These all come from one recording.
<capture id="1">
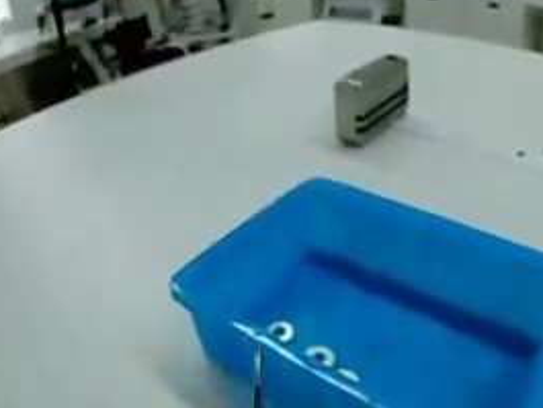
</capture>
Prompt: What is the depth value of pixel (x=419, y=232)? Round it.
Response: About 9 inches from the camera.

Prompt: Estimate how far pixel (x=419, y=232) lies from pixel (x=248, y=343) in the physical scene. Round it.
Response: About 4 inches, straight-line.

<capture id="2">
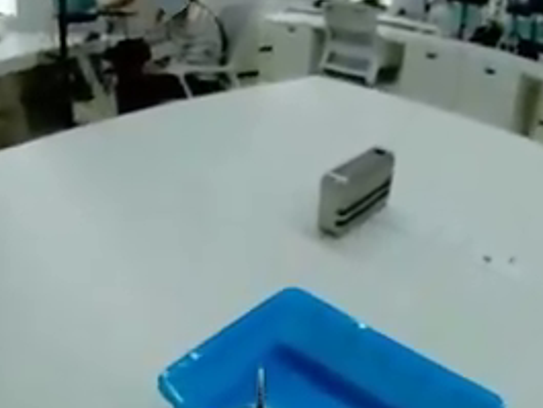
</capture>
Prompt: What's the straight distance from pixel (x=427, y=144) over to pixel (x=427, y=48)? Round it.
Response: The distance is about 82 inches.

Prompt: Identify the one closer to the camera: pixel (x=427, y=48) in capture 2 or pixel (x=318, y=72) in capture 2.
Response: It's pixel (x=427, y=48) in capture 2.

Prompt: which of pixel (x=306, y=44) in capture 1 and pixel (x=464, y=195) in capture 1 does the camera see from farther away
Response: Pixel (x=306, y=44) in capture 1 is deeper.

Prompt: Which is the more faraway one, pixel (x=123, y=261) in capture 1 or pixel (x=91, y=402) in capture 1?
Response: pixel (x=123, y=261) in capture 1

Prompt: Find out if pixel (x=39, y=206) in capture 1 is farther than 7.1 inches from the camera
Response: Yes.

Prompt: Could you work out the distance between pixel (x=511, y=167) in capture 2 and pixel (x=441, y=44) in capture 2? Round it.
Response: roughly 87 inches

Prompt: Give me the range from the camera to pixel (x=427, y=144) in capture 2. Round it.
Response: I'd say 29 inches.

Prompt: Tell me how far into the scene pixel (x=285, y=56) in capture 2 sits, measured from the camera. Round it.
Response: It's 131 inches away.

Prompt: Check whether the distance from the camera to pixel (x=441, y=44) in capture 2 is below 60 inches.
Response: No.

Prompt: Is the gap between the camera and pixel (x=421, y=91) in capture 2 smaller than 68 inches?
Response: No.

